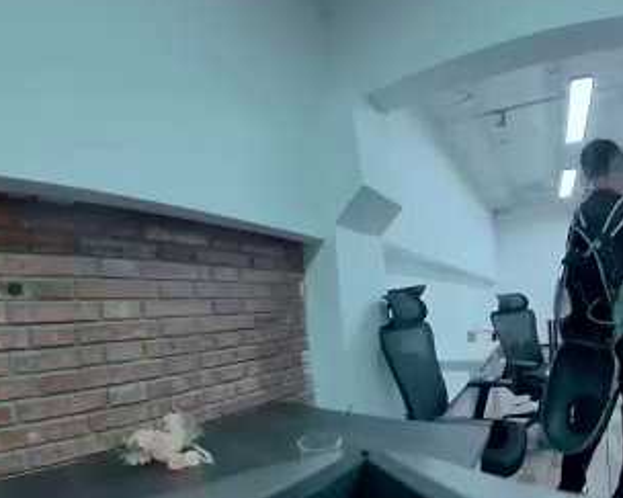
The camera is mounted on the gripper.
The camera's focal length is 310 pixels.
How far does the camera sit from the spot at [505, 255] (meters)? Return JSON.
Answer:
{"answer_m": 4.35}
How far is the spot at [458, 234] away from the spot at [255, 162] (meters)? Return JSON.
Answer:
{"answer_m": 2.58}
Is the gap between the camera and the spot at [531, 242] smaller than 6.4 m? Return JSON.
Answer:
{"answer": true}
